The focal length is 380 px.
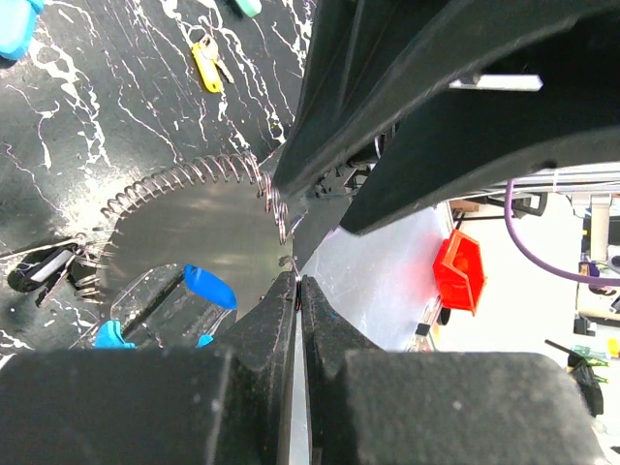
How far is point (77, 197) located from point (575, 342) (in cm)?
277.3

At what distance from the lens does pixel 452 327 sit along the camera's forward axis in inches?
105.68

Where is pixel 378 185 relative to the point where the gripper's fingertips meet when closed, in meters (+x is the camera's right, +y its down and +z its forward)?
(0.035, -0.040, 0.019)

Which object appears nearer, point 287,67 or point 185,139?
point 185,139

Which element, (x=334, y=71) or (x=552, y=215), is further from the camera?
(x=552, y=215)

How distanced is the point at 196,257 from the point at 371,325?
53.2 centimetres

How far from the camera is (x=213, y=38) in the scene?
390mm

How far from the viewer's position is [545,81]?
0.421ft

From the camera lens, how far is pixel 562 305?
2.408m

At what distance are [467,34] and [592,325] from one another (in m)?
3.009

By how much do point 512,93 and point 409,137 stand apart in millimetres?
42

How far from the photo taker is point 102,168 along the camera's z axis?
0.310 metres

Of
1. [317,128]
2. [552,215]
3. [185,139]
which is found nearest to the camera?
[317,128]

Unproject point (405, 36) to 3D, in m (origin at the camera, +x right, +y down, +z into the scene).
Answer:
(0.031, -0.060, 0.114)

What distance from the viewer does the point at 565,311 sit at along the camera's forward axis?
7.829ft

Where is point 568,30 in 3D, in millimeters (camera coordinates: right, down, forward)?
(76, -59, 108)

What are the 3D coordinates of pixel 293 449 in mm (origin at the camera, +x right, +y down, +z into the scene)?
(-14, 294, 520)

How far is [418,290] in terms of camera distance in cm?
83.8

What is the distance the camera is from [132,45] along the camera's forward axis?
32.5cm

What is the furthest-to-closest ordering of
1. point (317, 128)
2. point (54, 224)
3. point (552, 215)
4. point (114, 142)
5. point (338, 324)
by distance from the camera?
point (552, 215), point (114, 142), point (54, 224), point (317, 128), point (338, 324)

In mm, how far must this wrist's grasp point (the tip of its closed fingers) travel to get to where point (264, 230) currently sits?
33

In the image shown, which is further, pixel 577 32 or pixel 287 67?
pixel 287 67

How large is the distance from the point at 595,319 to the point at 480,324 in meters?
0.700

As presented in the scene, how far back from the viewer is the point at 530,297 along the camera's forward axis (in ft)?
8.191

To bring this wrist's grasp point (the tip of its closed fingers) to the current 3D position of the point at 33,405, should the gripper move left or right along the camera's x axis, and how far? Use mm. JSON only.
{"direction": "left", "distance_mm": 20}

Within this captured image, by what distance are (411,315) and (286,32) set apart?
602 millimetres

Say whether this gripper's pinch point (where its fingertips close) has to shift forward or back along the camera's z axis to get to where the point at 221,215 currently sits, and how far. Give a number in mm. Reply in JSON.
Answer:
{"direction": "forward", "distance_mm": 35}
